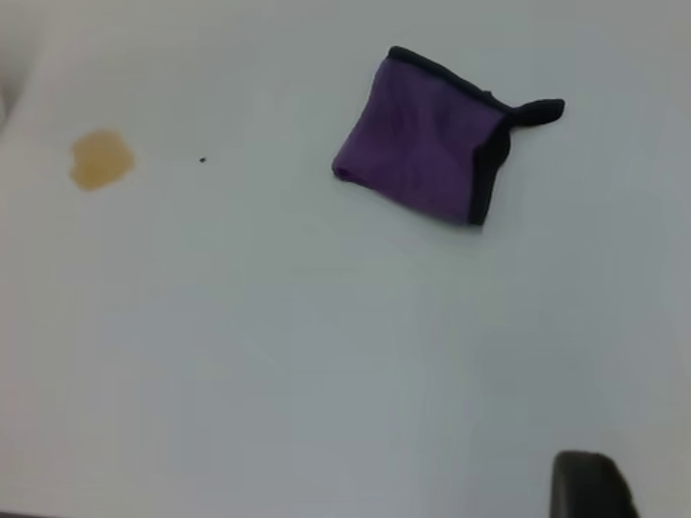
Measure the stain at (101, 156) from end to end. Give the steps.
True size ≈ 4.0 cm
Opposite edges: (71, 175), (125, 143)
Size in pixels = √((125 - 71)² + (175 - 143)²) = 63 px
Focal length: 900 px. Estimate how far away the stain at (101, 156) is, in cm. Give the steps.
Distance from the camera = focal length × true size / size in pixels = 900 × 4.0 / 63 = 57.1 cm
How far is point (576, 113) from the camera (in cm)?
62.1
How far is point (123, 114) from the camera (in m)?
0.61
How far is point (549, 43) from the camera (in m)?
0.65
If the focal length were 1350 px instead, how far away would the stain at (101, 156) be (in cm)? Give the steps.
Distance from the camera = focal length × true size / size in pixels = 1350 × 4.0 / 63 = 85.7 cm
